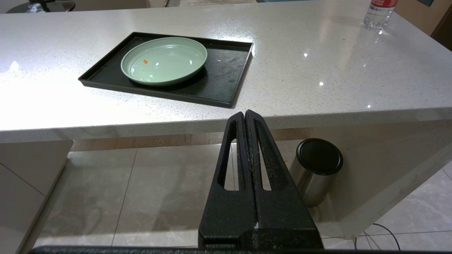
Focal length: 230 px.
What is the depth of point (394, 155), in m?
0.760
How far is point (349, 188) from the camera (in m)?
1.029
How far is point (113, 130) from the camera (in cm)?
44.0
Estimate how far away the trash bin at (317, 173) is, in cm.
99.7
